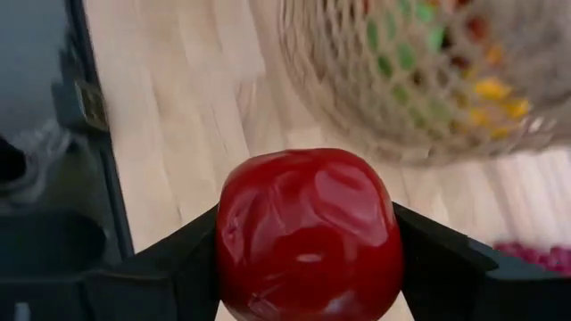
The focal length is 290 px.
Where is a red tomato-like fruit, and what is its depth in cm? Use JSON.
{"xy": [310, 246], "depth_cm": 7.3}
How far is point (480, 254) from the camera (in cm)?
6.6
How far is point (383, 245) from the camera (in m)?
0.077
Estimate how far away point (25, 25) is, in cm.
34.4
